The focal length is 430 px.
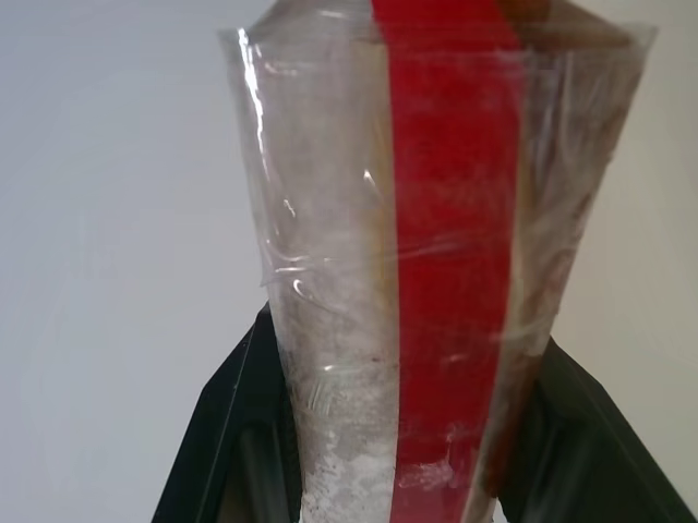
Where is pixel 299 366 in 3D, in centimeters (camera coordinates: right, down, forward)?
(-0.8, 1.6, 6.7)

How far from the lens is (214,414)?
62 mm

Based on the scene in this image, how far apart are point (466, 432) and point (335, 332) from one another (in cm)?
2.5

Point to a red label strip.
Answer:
(454, 272)

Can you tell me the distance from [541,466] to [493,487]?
0.01m

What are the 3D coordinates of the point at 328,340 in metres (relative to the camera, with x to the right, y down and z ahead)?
(-0.003, 0.011, 0.064)

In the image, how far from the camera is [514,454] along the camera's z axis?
67mm

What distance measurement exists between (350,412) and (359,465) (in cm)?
1.0

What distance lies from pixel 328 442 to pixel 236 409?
1.6cm

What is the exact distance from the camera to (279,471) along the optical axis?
67 mm

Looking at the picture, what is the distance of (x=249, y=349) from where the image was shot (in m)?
0.07

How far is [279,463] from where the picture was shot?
0.07m

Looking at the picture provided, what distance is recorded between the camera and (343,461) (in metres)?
0.07

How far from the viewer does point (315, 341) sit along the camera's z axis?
65 millimetres

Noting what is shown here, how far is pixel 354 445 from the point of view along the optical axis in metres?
0.07
